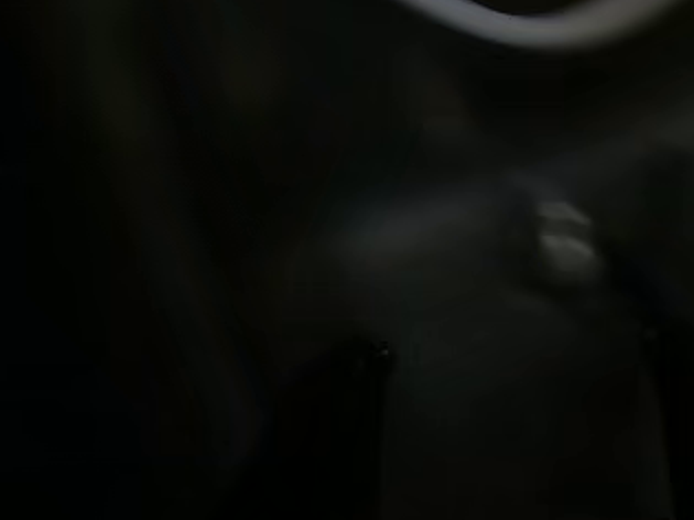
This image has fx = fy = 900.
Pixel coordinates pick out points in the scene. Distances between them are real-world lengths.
pixel (571, 272) distance from pixel (115, 38) = 230 mm
pixel (115, 38) camera distance = 254 mm
range pixel (153, 18) to pixel (450, 342) = 183 mm
pixel (408, 3) depth (from camera) = 312 mm
camera-nearest of pixel (366, 349) and pixel (571, 272) = Pixel (366, 349)
nearest to cam (pixel (450, 342)|pixel (153, 18)) = Pixel (153, 18)
pixel (329, 316) camera distance = 372 mm
